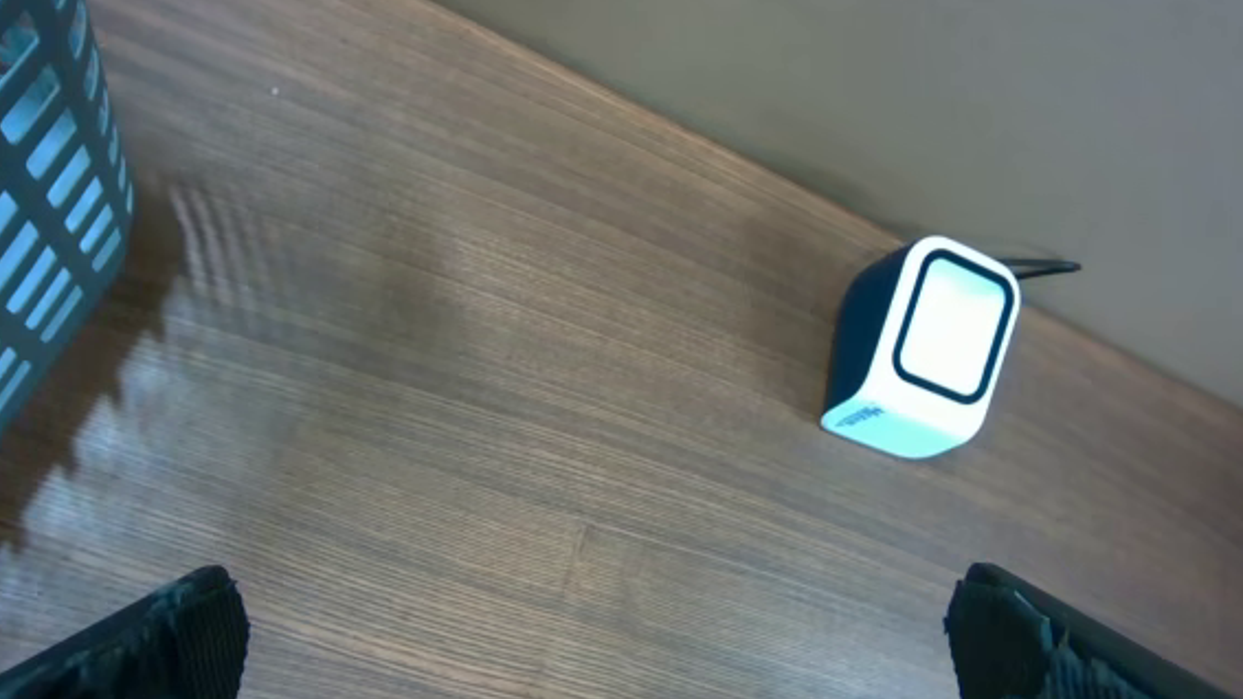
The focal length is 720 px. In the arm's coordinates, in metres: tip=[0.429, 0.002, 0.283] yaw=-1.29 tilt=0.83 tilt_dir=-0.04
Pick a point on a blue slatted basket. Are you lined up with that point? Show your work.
Blue slatted basket: pixel (16, 198)
Spot straight below the gripper: (408, 592)
Error right in the picture ≈ -0.148 m
Error up in the picture ≈ 0.122 m
Picture right, in the arm's axes = (cos(yaw), sin(yaw)) = (cos(-1.29), sin(-1.29)) = (0.277, -0.961)
Picture up, in the arm's axes = (-sin(yaw), cos(yaw)) = (0.961, 0.277)
Move = error right · picture right + error up · picture up = -0.148 · (0.277, -0.961) + 0.122 · (0.961, 0.277) = (0.076, 0.176) m
New position = tip + move = (0.429, 0.002) + (0.076, 0.176) = (0.505, 0.178) m
Length of the move = √(0.076² + 0.176²) = 0.192 m
Lined up (within 0.02 m)? 0.192 ≥ 0.02, so no
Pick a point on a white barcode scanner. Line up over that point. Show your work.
White barcode scanner: pixel (930, 315)
Spot straight below the gripper: (408, 592)
Error right in the picture ≈ 0.283 m
Error up in the picture ≈ 0.160 m
Picture right, in the arm's axes = (cos(yaw), sin(yaw)) = (cos(-1.29), sin(-1.29)) = (0.277, -0.961)
Picture up, in the arm's axes = (-sin(yaw), cos(yaw)) = (0.961, 0.277)
Move = error right · picture right + error up · picture up = 0.283 · (0.277, -0.961) + 0.160 · (0.961, 0.277) = (0.232, -0.228) m
New position = tip + move = (0.429, 0.002) + (0.232, -0.228) = (0.661, -0.226) m
Length of the move = √(0.232² + (-0.228)²) = 0.325 m
Lined up to begin with (within 0.02 m)? 0.325 ≥ 0.02, so no
